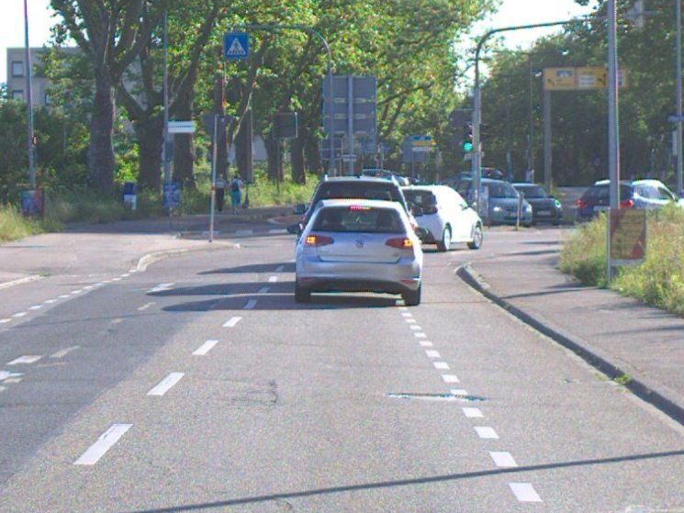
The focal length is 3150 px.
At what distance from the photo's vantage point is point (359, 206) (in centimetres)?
4295

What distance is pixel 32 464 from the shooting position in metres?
16.0

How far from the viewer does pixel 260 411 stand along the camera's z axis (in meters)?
20.0

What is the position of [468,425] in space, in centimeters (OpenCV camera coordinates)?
(78, 104, 1942)

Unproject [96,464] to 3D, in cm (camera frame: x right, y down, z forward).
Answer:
(-125, 106, 1602)

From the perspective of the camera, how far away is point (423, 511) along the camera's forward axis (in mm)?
14476

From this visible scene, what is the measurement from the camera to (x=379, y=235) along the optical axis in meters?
42.8

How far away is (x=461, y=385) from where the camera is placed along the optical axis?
22.8 metres

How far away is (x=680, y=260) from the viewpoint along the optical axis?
140 feet

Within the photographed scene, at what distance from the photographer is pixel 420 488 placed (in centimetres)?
1538

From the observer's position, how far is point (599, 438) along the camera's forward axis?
61.2 ft

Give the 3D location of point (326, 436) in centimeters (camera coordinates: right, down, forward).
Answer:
(-9, 103, 1822)
